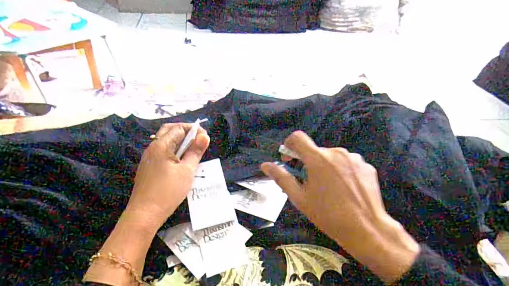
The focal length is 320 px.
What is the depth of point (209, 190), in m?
0.352
